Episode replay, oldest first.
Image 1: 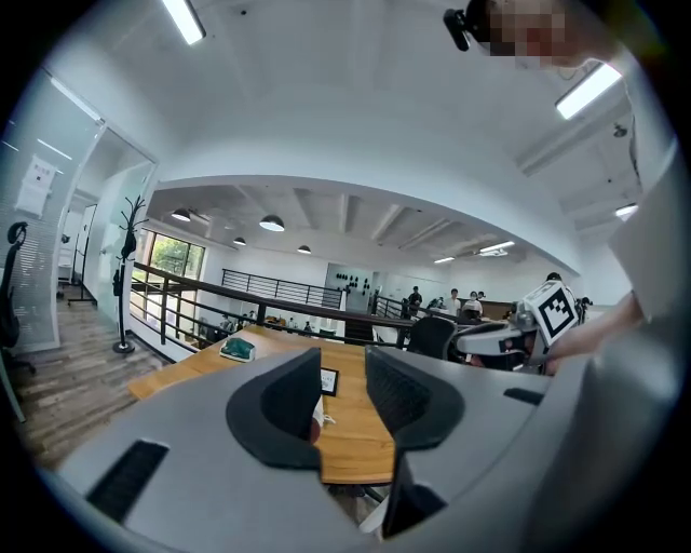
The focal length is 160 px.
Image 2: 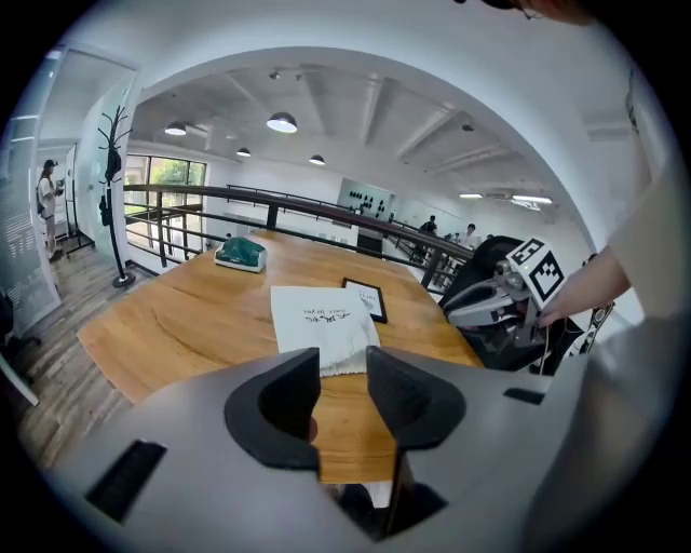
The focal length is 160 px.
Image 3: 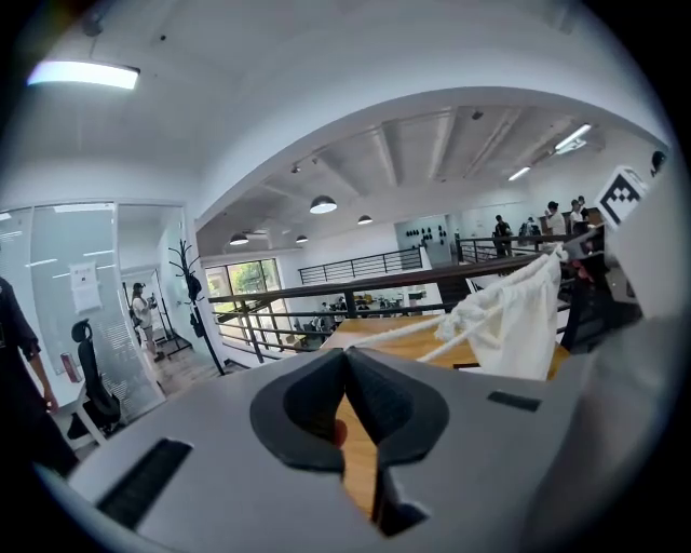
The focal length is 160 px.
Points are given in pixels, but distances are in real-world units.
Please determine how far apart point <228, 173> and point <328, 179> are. About 344 centimetres, straight-line.
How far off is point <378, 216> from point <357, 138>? Straight line: 367 centimetres.
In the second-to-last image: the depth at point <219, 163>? It's 469 centimetres away.
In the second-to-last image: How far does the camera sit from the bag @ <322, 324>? Looks like 34 centimetres.
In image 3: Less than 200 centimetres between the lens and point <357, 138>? nope
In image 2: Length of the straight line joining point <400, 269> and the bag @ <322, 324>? 73 centimetres or so.
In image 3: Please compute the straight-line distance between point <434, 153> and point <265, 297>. Close to 543 centimetres.
